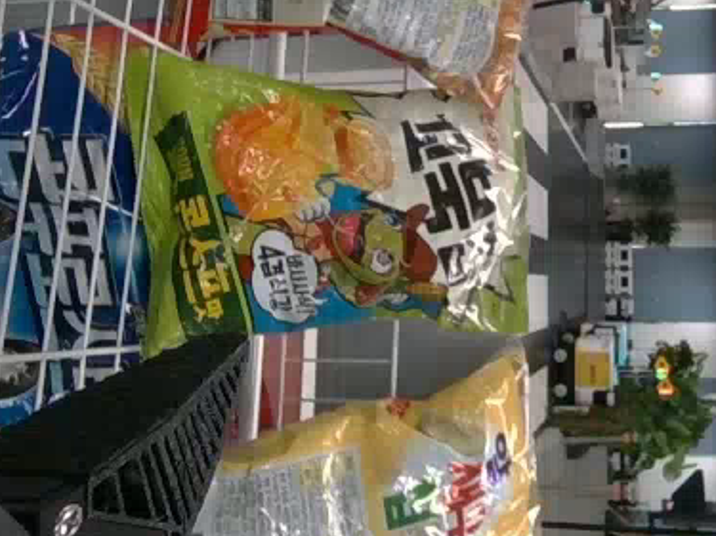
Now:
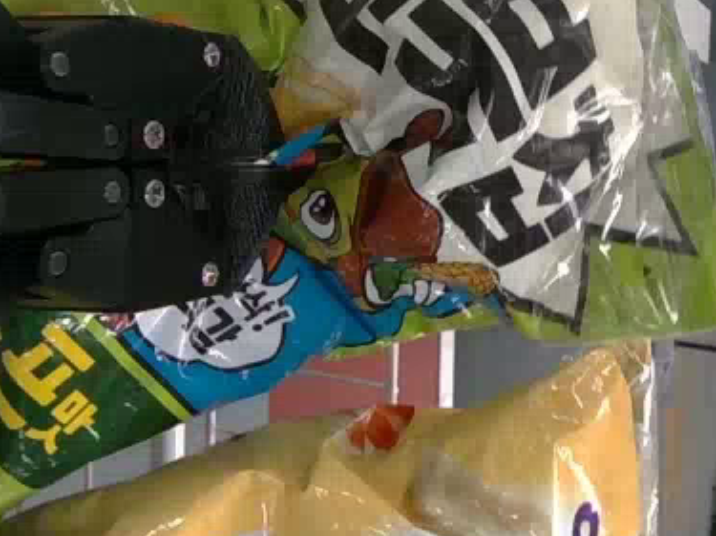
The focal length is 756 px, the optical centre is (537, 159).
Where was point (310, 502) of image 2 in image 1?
[376, 429]
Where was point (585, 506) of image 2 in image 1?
[500, 434]
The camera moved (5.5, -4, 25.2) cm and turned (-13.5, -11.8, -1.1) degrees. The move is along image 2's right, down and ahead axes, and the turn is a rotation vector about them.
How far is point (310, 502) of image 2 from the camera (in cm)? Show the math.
In image 1: (376, 429)
Lens distortion: small
With the camera's turn undone = (376, 429) rotated by (13.5, 11.8, 1.1) degrees = (536, 235)
Disparity in y = 235 - 502 = -267 px
Pixels from centre = 235 - 159 = 76 px
Depth = (focal length * move down - pixels from centre * move ahead) / disparity = (756 * (-4) - 76 * 25.2) / (-267) = (-3024 - 1915.2) / (-267) = -4939.2 / (-267) = 18.5 cm
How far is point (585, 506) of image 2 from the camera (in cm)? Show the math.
In image 1: (500, 434)
Lens distortion: small
With the camera's turn undone = (500, 434) rotated by (13.5, 11.8, 1.1) degrees = (652, 247)
Disparity in y = 247 - 506 = -259 px
Pixels from centre = 247 - 159 = 88 px
Depth = (focal length * move down - pixels from centre * move ahead) / disparity = (756 * (-4) - 88 * 25.2) / (-259) = (-3024 - 2217.6) / (-259) = -5241.6 / (-259) = 20.2 cm
